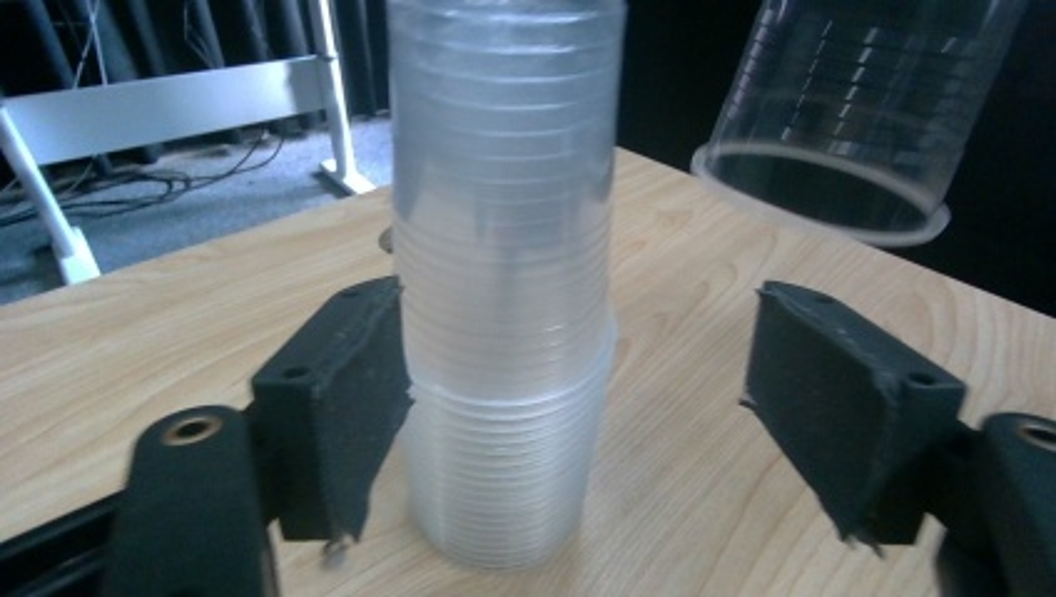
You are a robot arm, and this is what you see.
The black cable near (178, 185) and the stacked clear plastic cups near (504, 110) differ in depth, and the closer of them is the stacked clear plastic cups.
